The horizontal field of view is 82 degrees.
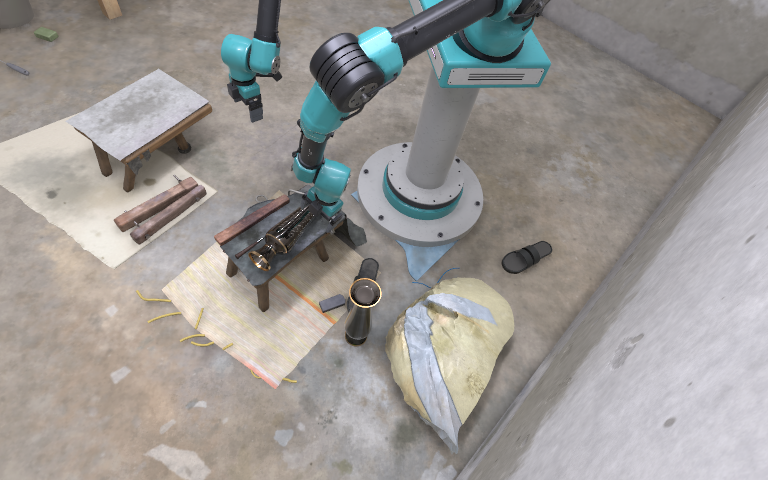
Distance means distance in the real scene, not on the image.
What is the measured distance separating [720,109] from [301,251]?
8.273 ft

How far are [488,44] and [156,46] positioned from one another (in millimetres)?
1876

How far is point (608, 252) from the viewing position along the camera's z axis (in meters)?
1.890

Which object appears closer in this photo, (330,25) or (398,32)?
(398,32)

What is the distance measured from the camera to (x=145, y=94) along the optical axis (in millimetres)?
1727

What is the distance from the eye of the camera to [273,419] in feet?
4.466

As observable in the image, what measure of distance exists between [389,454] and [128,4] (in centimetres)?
257.6

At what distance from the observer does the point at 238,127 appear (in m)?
2.003

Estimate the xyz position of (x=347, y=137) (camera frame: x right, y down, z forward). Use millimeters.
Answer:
(-169, -473, 2058)

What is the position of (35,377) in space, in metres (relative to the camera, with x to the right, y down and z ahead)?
(-1.046, 0.413, 1.338)

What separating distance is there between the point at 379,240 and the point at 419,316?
438 mm

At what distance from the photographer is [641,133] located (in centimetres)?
235.9

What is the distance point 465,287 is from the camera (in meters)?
1.562

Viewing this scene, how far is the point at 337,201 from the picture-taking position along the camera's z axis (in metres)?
1.242

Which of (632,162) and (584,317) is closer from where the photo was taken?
(584,317)

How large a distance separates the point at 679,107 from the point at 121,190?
2873 mm

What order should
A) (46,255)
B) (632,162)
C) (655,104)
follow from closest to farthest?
(46,255)
(632,162)
(655,104)

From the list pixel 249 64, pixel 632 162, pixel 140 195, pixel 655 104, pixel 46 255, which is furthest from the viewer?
pixel 655 104

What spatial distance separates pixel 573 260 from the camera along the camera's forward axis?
1842mm

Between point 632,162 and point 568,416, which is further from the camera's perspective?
point 632,162

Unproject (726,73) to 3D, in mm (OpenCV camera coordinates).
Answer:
(1834, -891, 2386)

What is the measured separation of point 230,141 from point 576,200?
1.571 m

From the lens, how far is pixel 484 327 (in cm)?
147.1
